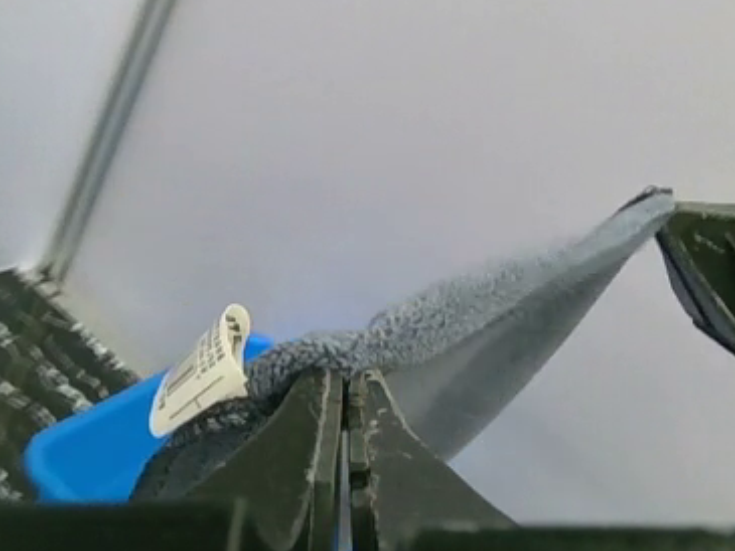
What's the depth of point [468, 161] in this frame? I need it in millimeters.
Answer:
Approx. 869mm
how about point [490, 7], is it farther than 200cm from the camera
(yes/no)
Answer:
No
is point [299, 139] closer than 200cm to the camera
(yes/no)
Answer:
Yes
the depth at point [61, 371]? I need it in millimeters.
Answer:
Approx. 976mm
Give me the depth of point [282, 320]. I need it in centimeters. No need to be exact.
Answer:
Approx. 102cm
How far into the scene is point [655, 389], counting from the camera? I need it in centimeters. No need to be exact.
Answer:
Approx. 84cm
